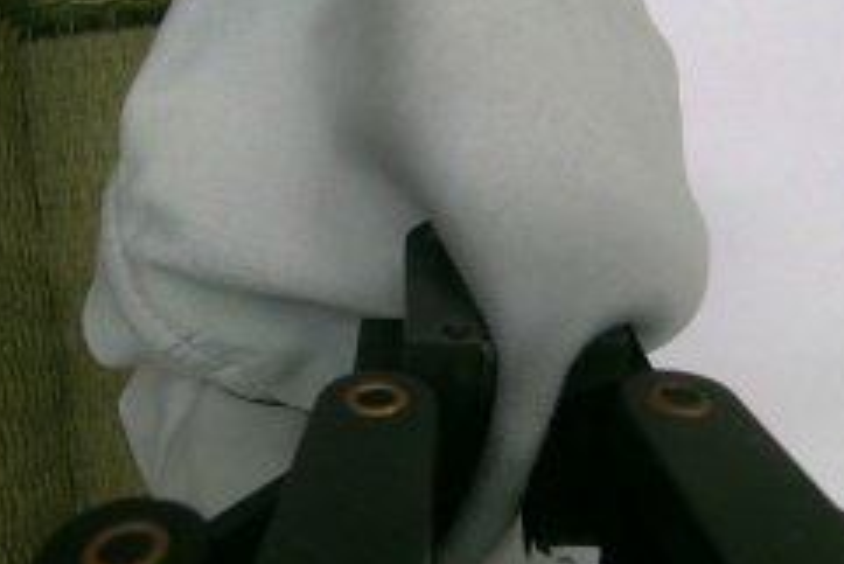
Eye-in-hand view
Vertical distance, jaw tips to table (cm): 32.8
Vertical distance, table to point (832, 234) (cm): 0.0
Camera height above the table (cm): 44.2
